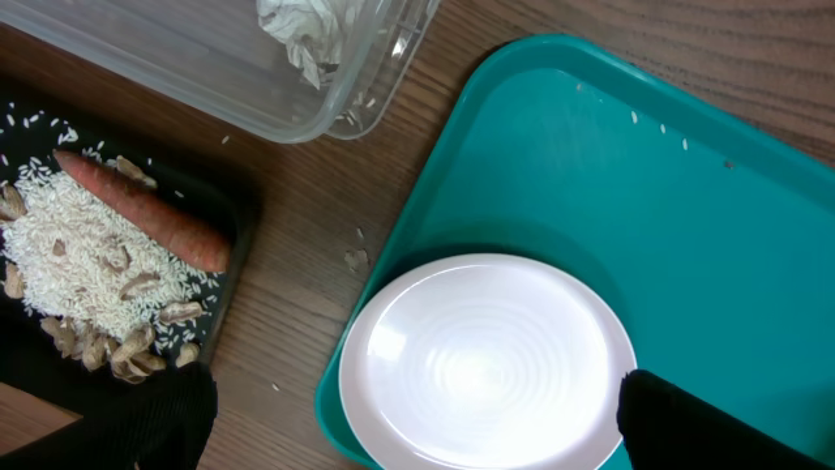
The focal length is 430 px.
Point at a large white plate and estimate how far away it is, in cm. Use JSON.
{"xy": [488, 357], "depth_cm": 28.5}
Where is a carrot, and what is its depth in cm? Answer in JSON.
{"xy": [178, 230], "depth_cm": 25.2}
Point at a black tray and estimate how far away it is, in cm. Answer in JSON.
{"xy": [47, 376], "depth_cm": 30.6}
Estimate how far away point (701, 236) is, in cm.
25.2
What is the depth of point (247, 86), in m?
0.253
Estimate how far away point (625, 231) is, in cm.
25.5
